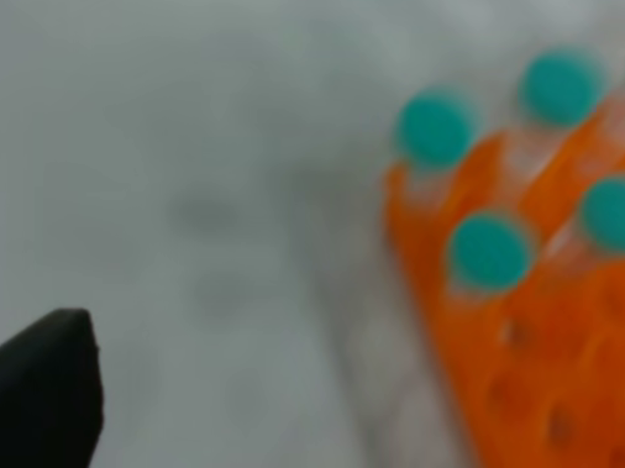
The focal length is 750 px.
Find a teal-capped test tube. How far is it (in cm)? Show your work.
Position in the image: (437, 122)
Edges: (397, 125), (461, 160)
Size in pixels = sqrt((461 - 397)**2 + (160 - 125)**2) = 73 px
True size ~ 2.2 cm
Distance = focal length * true size / size in pixels = 750 * 2.2 / 73 = 22.6 cm
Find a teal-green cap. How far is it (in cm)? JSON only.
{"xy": [624, 211], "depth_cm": 18.8}
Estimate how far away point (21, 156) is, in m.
0.282
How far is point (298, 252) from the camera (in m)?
0.274
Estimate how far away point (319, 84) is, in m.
0.303
